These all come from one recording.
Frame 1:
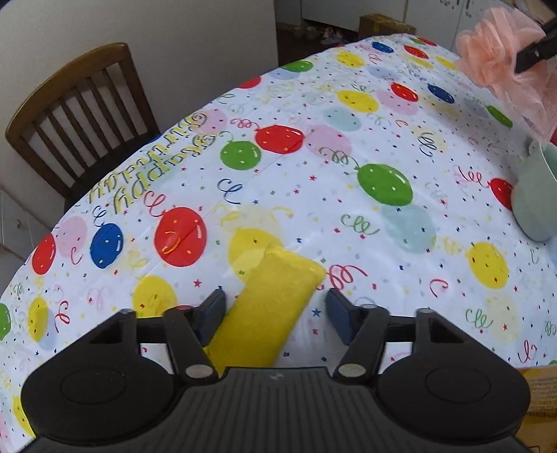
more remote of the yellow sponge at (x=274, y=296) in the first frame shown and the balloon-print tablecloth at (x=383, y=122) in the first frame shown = The balloon-print tablecloth
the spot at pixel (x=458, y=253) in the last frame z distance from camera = 17.1cm
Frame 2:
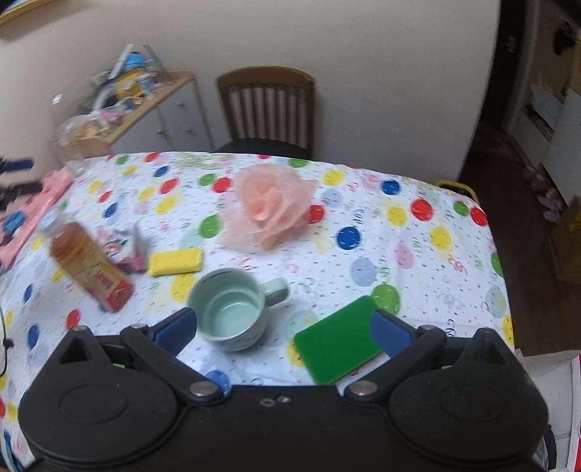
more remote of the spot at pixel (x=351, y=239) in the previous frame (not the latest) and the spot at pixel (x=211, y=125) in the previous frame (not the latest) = The spot at pixel (x=211, y=125) in the previous frame (not the latest)
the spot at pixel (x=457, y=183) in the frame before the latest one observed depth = 20.3cm
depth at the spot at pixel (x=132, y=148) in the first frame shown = 70.8cm
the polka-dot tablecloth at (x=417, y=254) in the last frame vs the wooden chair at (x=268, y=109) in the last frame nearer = The polka-dot tablecloth
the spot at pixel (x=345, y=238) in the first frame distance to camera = 18.3cm
